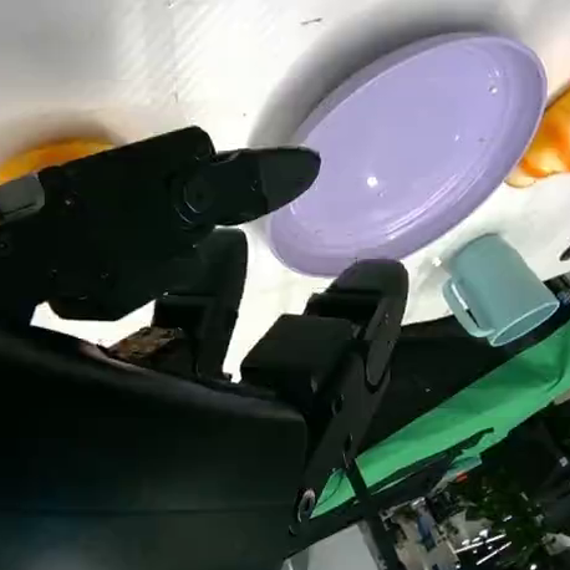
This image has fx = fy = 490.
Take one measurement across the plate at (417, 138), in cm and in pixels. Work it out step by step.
Physical span ≈ 18.3 cm
Edges: (273, 252), (531, 51)
Span in pixels = √((531 - 273)² + (252 - 51)²) = 327 px
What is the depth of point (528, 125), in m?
0.32
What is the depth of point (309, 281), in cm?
40.6
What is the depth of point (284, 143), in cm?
26.5
